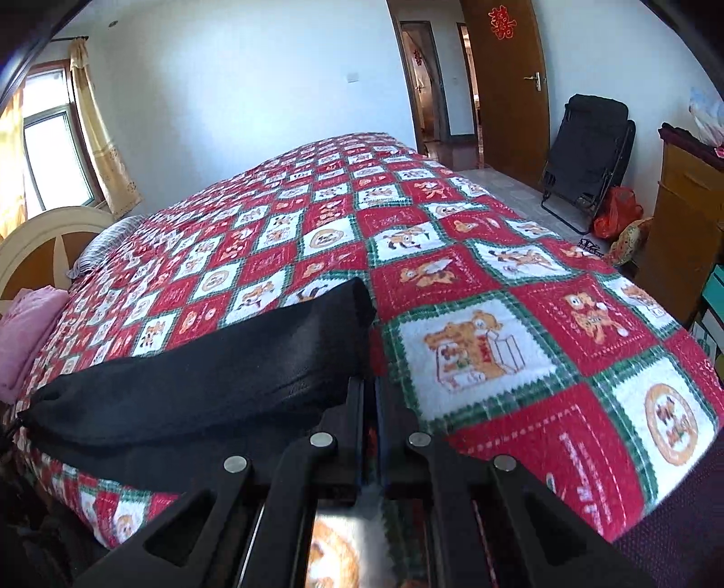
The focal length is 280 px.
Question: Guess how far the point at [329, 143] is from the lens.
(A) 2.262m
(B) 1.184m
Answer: B

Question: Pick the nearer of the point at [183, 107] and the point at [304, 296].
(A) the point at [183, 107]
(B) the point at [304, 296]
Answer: B

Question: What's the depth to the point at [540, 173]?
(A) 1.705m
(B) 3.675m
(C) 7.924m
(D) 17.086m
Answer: A

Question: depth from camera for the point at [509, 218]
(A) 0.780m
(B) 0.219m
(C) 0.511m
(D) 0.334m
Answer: D

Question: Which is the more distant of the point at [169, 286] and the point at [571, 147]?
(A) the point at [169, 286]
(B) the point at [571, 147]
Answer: B

